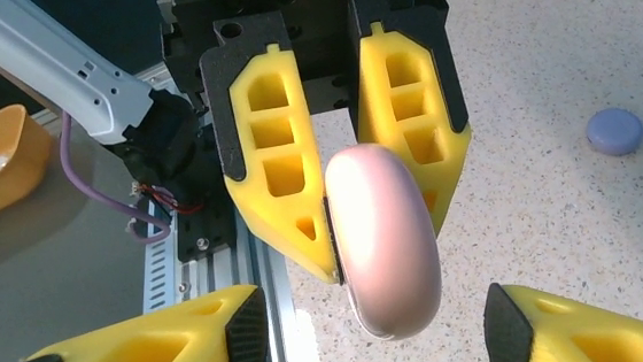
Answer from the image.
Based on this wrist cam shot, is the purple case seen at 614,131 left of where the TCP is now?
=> No
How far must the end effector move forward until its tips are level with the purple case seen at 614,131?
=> About 32.0 centimeters
